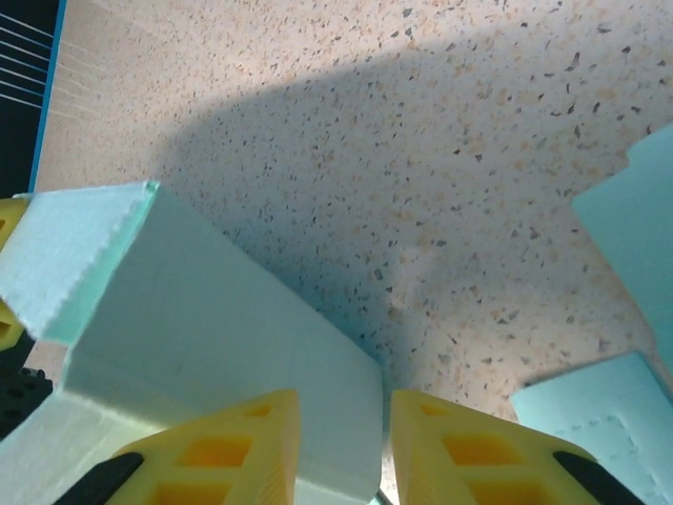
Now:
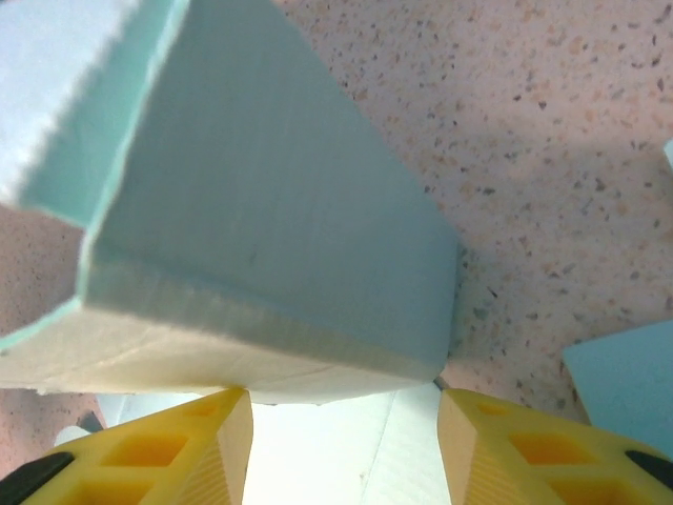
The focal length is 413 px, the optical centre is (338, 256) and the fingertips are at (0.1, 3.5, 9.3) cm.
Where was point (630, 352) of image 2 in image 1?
[570, 395]
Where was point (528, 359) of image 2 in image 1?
[487, 400]
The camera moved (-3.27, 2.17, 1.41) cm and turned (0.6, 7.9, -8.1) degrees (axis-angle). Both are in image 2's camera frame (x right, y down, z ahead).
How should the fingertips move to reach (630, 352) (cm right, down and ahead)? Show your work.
Same point in image 1: (570, 395)
Lens distortion: small
Corrected for the turn = (570, 395) rotated by (-0.6, -7.9, 8.1) degrees = (481, 417)
Shift in x = 481 - 630 = -149 px
Pixels from centre = 481 - 338 = 143 px
Depth = (focal length × move right - pixels from centre × move ahead) / shift = (413 × (-3.27) - 143 × 1.41) / (-149) = (-1350.51 - 201.63) / (-149) = -1552.14 / (-149) = 10.4 cm
Right of the camera ≈ 7.5 cm
Down from the camera ≈ 2.5 cm
Offset = (right, down, depth) - fingertips = (7.5, 2.5, 10.4) - (0.1, 3.5, 9.3) = (7.4, -1.0, 1.1) cm
Between the fingers? no
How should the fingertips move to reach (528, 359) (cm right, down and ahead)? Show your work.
Same point in image 1: (487, 400)
Lens distortion: small
Corrected for the turn = (487, 400) rotated by (-0.6, -7.9, 8.1) degrees = (405, 415)
Shift in x = 405 - 528 = -123 px
Pixels from centre = 405 - 338 = 67 px
Depth = (focal length × move right - pixels from centre × move ahead) / shift = (413 × (-3.27) - 67 × 1.41) / (-123) = (-1350.51 - 94.47) / (-123) = -1444.98 / (-123) = 11.7 cm
Right of the camera = (x - centre x) × depth / focal length = (528 - 338) × 11.7 / 413 = 5.4 cm
Down from the camera = (y - centre y) × depth / focal length = (359 - 256) × 11.7 / 413 = 2.9 cm
Offset = (right, down, depth) - fingertips = (5.4, 2.9, 11.7) - (0.1, 3.5, 9.3) = (5.3, -0.6, 2.4) cm
Between the fingers? no
